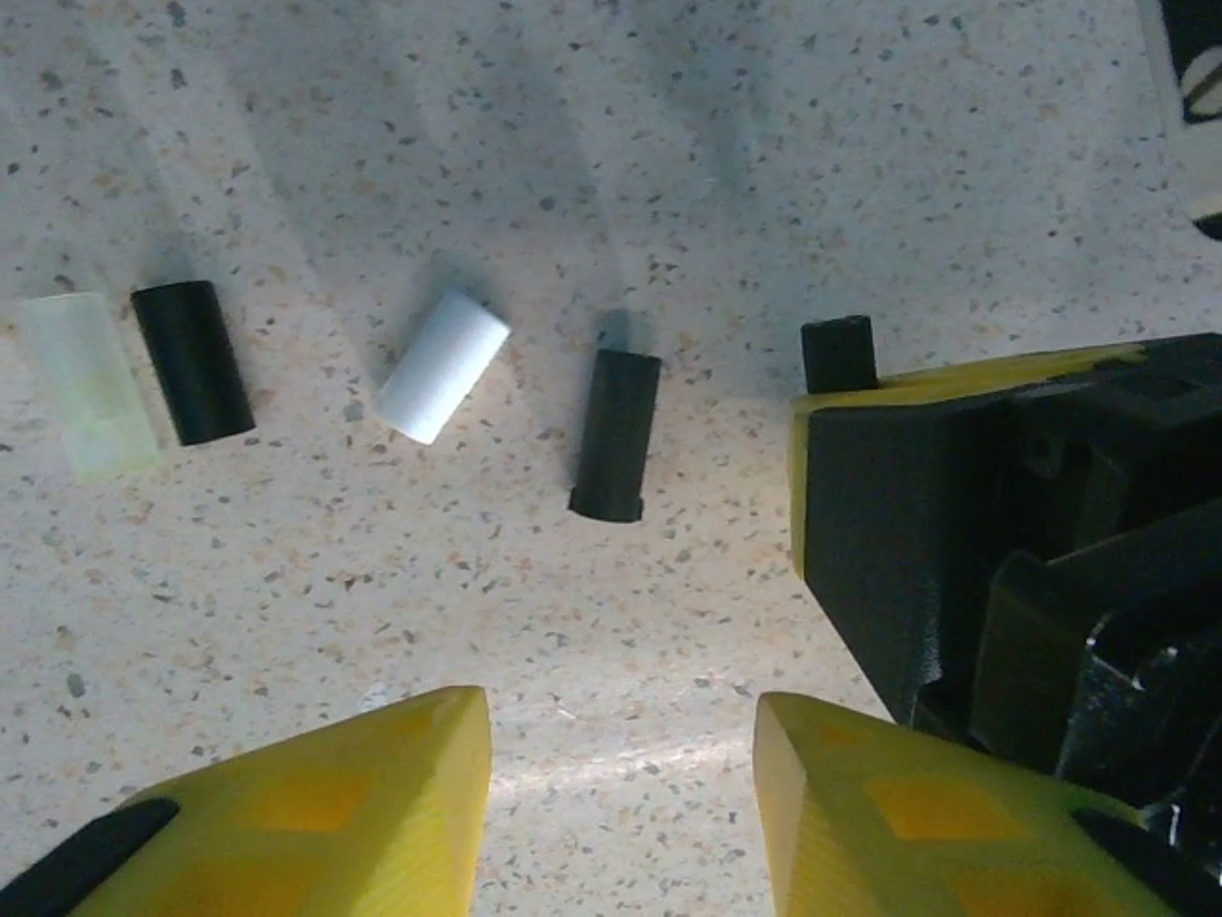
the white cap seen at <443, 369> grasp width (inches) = 0.6
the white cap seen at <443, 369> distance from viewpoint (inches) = 6.0
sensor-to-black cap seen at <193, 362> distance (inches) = 5.7
